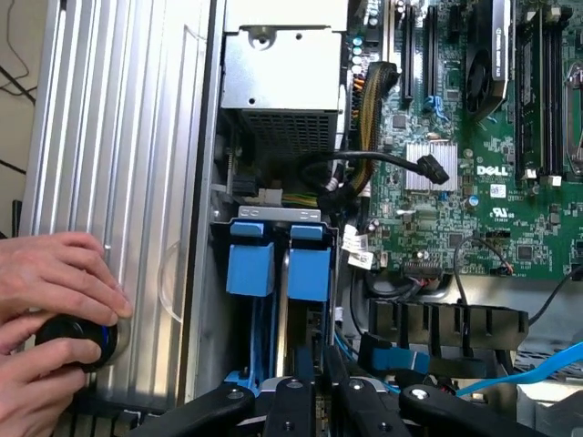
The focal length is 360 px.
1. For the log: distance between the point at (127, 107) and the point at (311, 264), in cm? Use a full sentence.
The point at (127, 107) and the point at (311, 264) sit about 30.9 cm from each other.
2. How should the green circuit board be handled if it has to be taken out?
Disconnect the power first, then hold the board by its edges without touching the components.
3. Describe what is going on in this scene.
An open computer case shows its circuit board, cables and metal power supply. A person's hands hold a round black object over a ridged metal panel on the left. Black gripper parts reach in from the bottom edge.
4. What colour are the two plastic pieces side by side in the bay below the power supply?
Bright blue
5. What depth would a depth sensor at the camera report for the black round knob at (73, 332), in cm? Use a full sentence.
Along the camera's viewing axis, the black round knob at (73, 332) is 30.9 cm out.
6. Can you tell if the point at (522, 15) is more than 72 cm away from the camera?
No.
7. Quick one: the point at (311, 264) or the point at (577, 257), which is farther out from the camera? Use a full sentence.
Between the point at (311, 264) and the point at (577, 257), the one that lies farther from the camera is the point at (577, 257).
